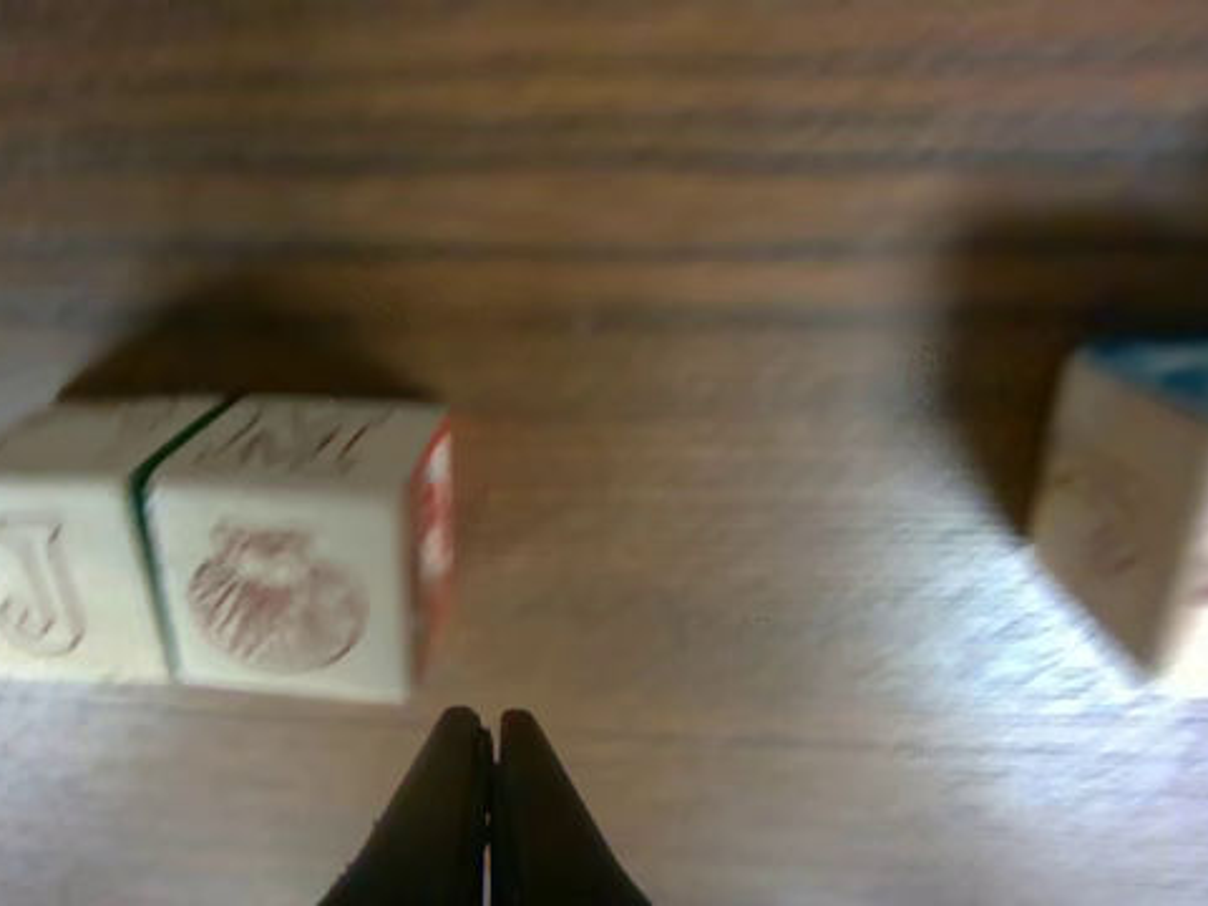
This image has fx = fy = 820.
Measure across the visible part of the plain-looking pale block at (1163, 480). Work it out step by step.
Actual size: about 4.0 cm
Edges: (1163, 343), (1163, 688)
Size in the image = 688 - 343 = 345 px
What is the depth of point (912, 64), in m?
0.09
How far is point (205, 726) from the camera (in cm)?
14.7
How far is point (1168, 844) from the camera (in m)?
0.13
